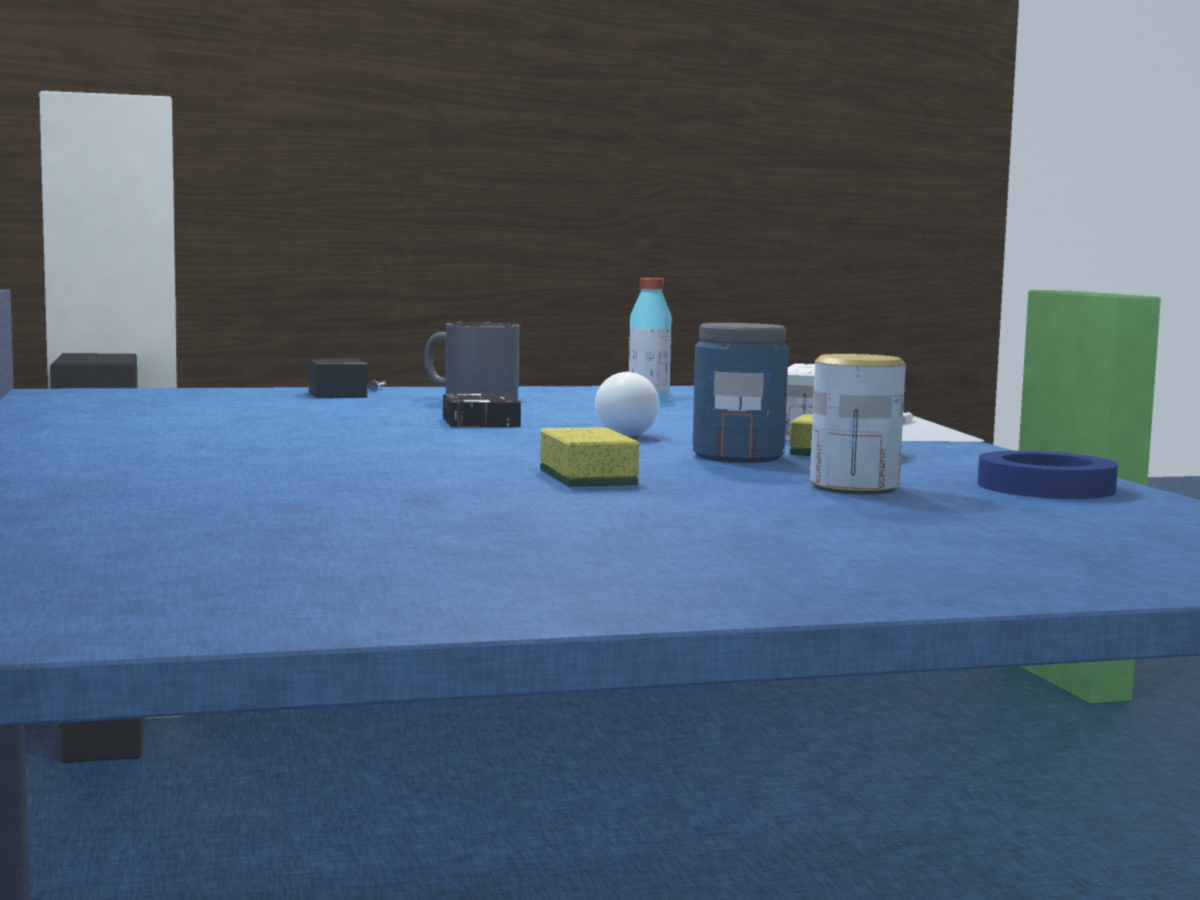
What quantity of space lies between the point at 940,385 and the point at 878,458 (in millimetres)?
5597

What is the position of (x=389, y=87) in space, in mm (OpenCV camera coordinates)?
(-665, -1145, 4804)

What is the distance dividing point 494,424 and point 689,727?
1842 millimetres

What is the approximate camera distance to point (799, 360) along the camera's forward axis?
6.109 m

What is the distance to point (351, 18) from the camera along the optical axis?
15.396ft

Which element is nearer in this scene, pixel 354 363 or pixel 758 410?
pixel 758 410

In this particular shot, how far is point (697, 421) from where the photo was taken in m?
1.424

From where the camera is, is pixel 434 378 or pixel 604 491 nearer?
pixel 604 491

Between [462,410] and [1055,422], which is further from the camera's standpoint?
[1055,422]

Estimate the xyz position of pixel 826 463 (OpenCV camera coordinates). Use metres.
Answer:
(0.186, 0.011, 1.249)

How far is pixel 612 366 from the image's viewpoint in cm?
550.9

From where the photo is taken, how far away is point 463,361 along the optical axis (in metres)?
1.818

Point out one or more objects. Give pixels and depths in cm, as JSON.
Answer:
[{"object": "sponge", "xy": [589, 456], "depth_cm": 125.1}]

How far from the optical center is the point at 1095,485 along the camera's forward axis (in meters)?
1.248

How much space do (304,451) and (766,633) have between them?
0.719 meters

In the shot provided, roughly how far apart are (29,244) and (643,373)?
283.0cm

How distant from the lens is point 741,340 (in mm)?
1389

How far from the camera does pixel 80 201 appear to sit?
10.221 feet
